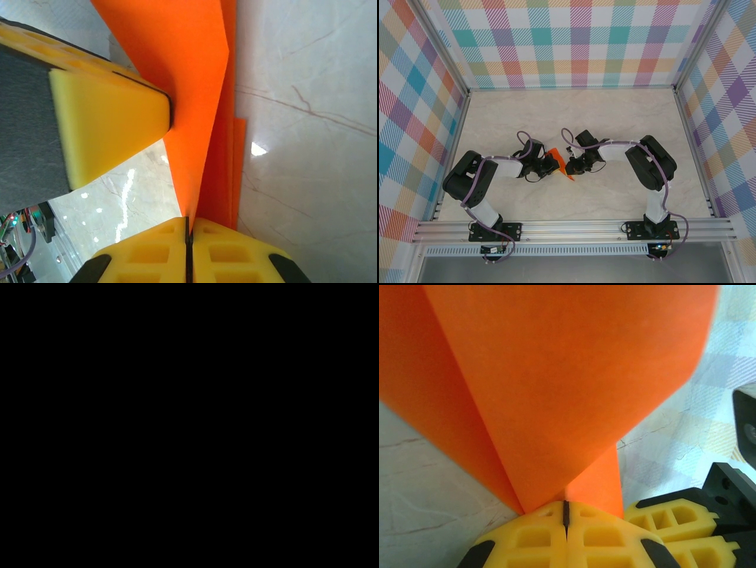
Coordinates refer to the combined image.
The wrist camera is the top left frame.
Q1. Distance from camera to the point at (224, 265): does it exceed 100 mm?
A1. No.

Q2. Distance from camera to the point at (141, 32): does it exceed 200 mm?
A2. No.

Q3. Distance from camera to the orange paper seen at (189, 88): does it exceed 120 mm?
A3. No.

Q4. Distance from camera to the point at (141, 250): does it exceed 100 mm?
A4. No.

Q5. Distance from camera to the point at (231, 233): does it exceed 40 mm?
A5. Yes.

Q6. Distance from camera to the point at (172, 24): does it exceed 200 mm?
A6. No.

